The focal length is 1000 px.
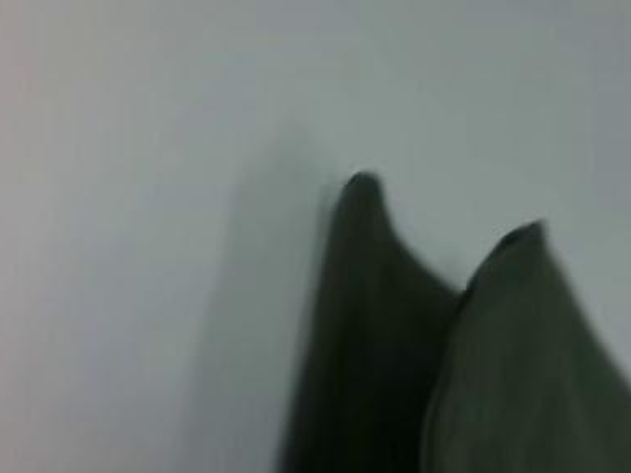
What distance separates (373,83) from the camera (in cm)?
37.8

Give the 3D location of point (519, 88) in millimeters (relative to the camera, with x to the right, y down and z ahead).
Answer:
(99, -72, 488)

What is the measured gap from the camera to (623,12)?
70.0 cm

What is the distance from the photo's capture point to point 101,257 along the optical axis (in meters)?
0.24

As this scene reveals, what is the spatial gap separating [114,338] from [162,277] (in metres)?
0.03

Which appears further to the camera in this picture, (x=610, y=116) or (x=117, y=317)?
(x=610, y=116)

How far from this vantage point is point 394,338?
29.8cm

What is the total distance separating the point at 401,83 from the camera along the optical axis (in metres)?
0.39

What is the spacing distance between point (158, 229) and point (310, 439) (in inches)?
2.62

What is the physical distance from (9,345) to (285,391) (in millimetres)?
79

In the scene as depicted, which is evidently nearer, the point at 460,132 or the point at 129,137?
the point at 129,137

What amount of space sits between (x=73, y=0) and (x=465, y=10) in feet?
0.82

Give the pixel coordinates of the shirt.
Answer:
[526,463]

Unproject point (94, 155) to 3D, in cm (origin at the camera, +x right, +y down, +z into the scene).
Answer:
(-5.5, -2.0, 25.2)

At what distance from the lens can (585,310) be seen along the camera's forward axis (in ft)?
1.39

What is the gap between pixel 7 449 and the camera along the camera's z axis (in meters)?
0.20

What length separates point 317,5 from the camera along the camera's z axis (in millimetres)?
377

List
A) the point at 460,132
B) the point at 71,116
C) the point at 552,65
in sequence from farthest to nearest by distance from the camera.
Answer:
the point at 552,65 → the point at 460,132 → the point at 71,116
